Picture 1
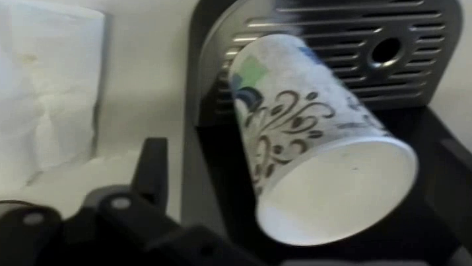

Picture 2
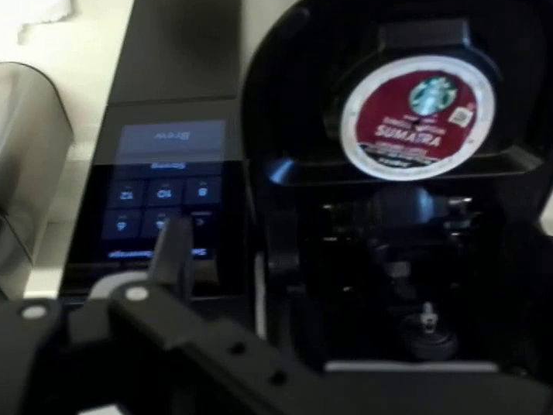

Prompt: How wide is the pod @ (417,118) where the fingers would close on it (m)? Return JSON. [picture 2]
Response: {"answer_m": 0.051}

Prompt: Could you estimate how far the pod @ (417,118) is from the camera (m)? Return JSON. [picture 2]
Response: {"answer_m": 0.189}

